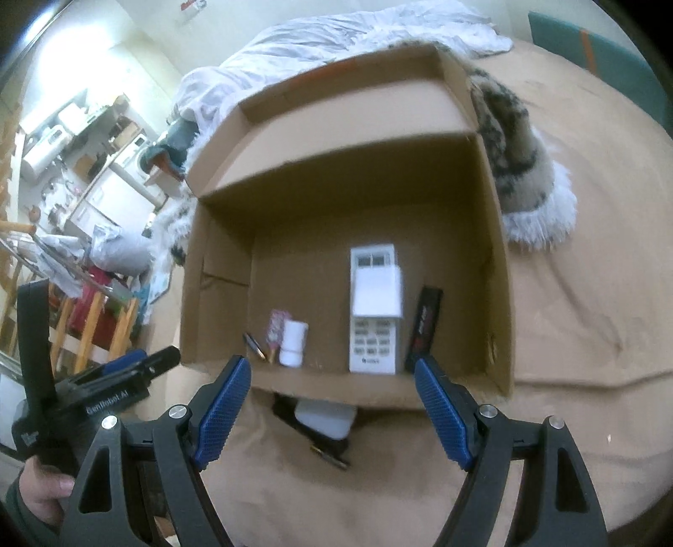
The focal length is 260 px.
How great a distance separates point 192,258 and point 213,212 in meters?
0.06

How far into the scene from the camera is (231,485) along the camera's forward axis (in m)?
0.22

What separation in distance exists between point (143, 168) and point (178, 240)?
2.75 m

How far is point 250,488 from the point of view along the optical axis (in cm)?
21.7

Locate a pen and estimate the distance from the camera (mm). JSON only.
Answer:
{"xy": [254, 345], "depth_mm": 297}

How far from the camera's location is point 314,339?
27.4 cm

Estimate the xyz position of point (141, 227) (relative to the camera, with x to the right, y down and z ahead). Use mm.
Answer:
(-1992, -664, 2066)

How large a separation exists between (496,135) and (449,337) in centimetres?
23.4

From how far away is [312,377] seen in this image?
21.9 cm

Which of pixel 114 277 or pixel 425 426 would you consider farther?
pixel 114 277

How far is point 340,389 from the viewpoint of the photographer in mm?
178

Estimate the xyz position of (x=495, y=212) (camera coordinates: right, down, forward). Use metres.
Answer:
(0.100, -0.050, 0.134)

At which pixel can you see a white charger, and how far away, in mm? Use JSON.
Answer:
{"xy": [377, 292], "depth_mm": 209}

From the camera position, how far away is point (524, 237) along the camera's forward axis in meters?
0.21

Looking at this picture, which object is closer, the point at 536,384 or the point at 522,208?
the point at 536,384

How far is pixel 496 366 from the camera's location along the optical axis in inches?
6.01

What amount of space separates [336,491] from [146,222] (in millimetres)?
2913

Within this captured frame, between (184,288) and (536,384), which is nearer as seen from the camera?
(536,384)

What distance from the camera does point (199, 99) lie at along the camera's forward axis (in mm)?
422
